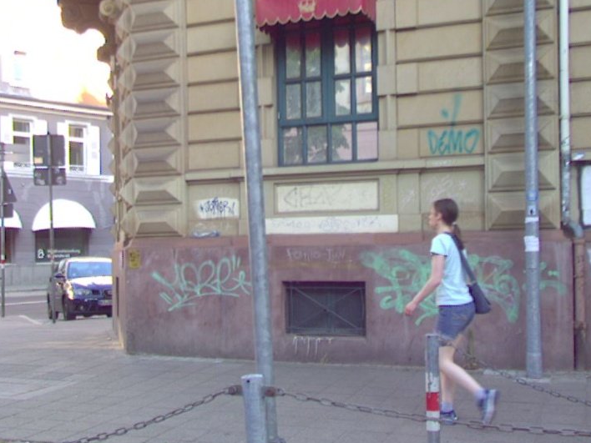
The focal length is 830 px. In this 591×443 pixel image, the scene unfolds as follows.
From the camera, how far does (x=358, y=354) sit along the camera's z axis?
834 centimetres

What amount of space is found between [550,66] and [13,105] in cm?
3253

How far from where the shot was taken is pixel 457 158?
27.0 feet

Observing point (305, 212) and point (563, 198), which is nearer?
point (563, 198)

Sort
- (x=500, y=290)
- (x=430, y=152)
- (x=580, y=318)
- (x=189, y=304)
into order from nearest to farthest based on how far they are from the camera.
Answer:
(x=500, y=290)
(x=580, y=318)
(x=430, y=152)
(x=189, y=304)

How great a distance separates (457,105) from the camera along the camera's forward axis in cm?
827

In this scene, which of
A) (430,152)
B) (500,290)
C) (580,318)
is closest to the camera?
(500,290)

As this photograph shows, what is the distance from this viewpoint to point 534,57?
763 cm

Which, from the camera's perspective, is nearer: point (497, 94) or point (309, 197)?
point (497, 94)

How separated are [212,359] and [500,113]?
3811 millimetres

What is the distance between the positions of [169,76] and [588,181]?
4440 millimetres

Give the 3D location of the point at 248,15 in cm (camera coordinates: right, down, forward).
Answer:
(-16, -65, 274)

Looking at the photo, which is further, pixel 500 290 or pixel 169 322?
pixel 169 322

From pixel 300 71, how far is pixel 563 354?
12.6 feet

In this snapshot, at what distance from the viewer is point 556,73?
7.88 meters

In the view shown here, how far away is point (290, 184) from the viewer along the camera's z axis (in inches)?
347

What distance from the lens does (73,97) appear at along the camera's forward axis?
131 feet

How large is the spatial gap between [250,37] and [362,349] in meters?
5.91

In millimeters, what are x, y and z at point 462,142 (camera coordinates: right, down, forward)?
(1608, -740, 8252)

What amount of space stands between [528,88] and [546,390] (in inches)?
101

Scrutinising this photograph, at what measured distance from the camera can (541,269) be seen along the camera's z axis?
7522 millimetres

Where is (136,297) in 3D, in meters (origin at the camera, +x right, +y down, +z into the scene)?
(-1.78, 0.83, 9.21)

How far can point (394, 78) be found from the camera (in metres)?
8.43
